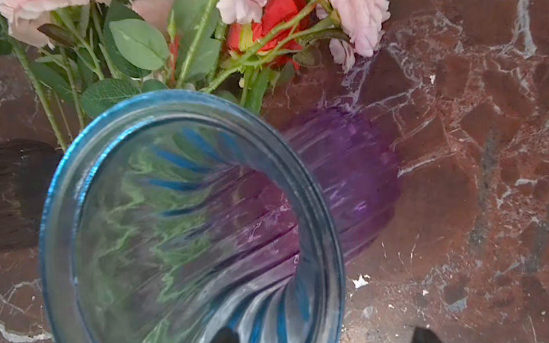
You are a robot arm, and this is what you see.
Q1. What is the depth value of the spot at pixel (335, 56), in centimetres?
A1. 30.4 cm.

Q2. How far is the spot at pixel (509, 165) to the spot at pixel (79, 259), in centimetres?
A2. 27.5 cm.

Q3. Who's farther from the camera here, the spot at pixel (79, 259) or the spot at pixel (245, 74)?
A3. The spot at pixel (245, 74).

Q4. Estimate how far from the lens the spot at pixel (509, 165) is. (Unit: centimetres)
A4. 27.2 cm.

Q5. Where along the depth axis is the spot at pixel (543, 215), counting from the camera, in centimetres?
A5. 26.8 cm.

